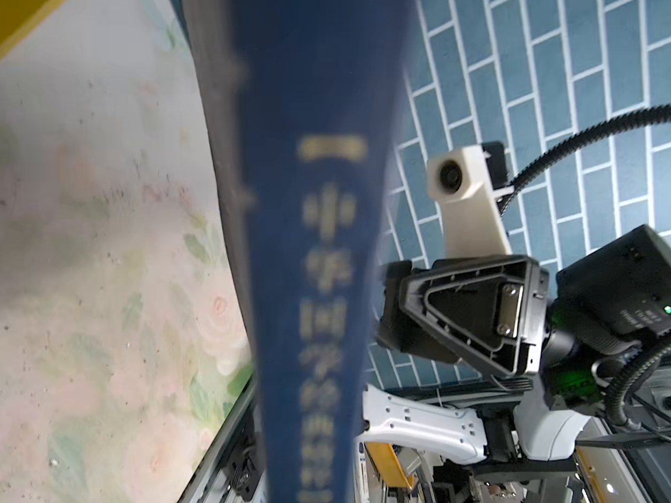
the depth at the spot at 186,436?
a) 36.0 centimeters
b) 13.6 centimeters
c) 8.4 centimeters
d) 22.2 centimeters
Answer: a
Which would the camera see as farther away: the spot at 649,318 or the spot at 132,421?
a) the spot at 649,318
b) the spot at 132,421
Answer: b
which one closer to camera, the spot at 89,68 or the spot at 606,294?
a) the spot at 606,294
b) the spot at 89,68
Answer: a
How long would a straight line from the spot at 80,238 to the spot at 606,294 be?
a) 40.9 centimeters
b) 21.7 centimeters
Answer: a
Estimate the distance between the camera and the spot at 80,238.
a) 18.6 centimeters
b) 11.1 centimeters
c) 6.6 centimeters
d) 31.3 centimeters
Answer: d
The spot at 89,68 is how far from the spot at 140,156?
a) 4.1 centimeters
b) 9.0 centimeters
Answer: b
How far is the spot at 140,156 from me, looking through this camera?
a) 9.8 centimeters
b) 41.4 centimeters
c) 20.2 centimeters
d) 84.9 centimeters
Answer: b
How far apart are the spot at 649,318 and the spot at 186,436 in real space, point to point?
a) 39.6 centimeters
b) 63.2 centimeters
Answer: a
